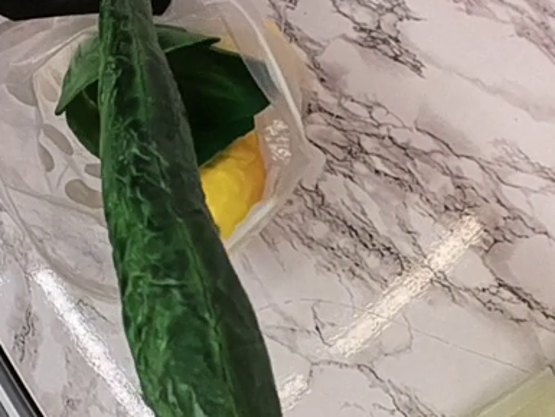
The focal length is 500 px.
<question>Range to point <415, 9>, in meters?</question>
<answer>0.386 meters.</answer>
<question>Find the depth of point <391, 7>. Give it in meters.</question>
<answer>0.389 meters.</answer>
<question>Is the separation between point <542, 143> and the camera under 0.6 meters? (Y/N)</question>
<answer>Y.</answer>
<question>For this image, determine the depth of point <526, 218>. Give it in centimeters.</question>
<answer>32.2 centimeters.</answer>
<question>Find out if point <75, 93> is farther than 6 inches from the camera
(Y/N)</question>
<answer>Y.</answer>
